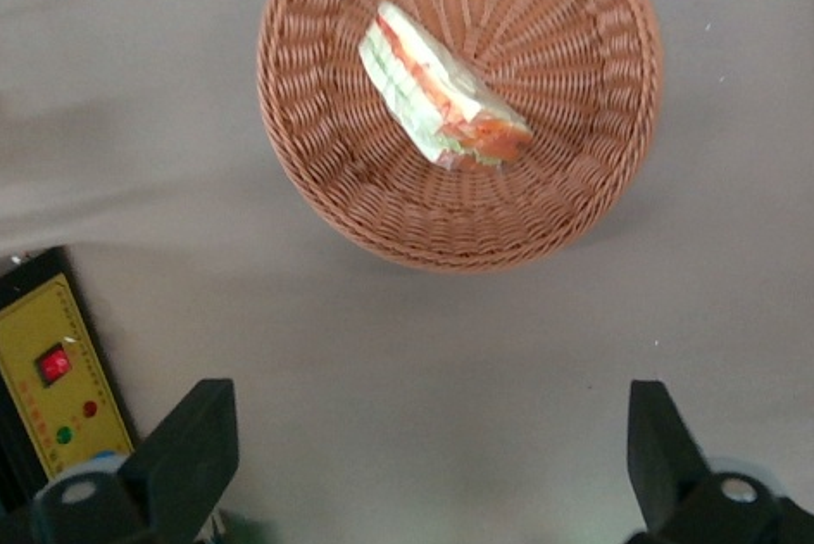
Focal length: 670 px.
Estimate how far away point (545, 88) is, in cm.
53.1
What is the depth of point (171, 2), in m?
0.530
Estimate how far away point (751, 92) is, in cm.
53.9
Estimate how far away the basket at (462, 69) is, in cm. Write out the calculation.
Real size: about 29.2 cm
Edges: (259, 69), (661, 69)
Size in the image = 661 - 259 = 402 px
Distance = focal length * real size / size in the image = 670 * 29.2 / 402 = 48.7 cm
